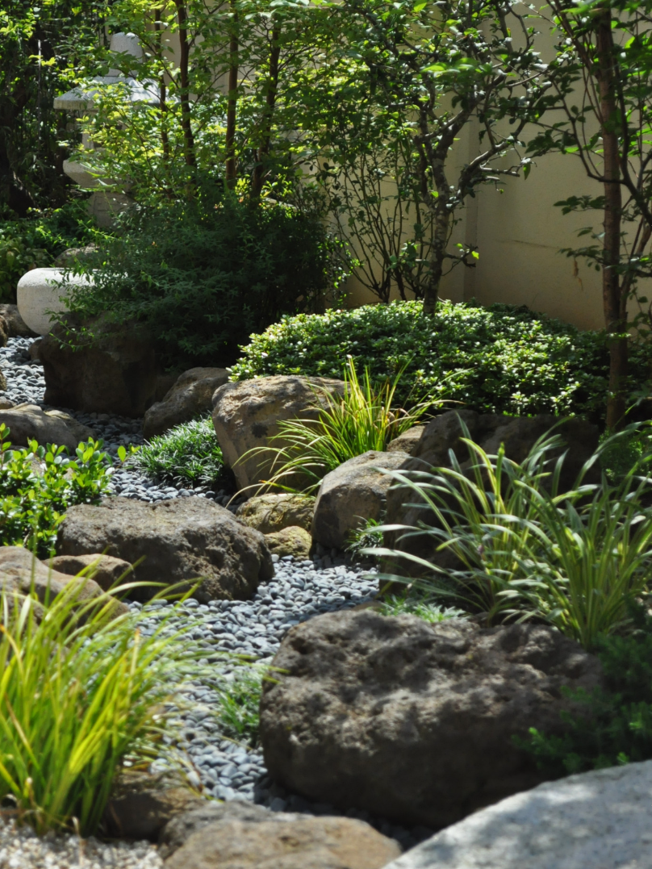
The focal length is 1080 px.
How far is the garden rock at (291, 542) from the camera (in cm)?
464.5
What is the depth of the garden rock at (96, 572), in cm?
373.0
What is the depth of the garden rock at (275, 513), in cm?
489.8
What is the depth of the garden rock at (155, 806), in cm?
250.8
